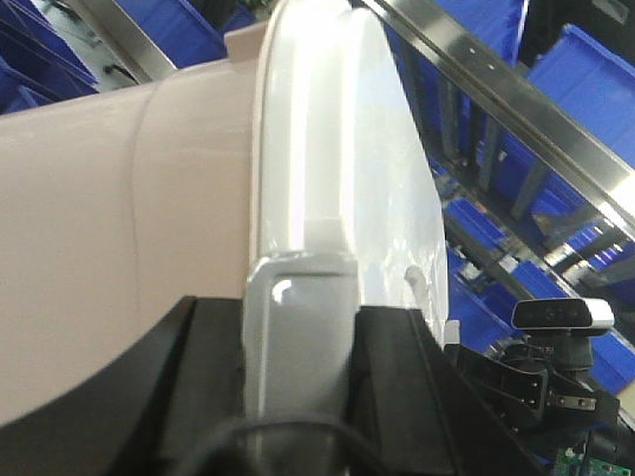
### Depth of pixel (351, 149) from the viewer? Report lengths in inches.
Roughly 5 inches.

### Would pixel (17, 284) be farther from the viewpoint than pixel (298, 372)?
yes

### Which is at a greater distance from the camera, pixel (351, 83) or pixel (388, 71)?
Pixel (388, 71), it's more distant.

### Is distance camera to pixel (25, 400) smaller than 4 inches?
no

### Estimate how far from the lens pixel (336, 103) is. Report lengths in inches.
5 inches.

### What's the length of the vector from pixel (336, 103) to pixel (25, 400)? Report lengths in inches.
I get 5 inches.

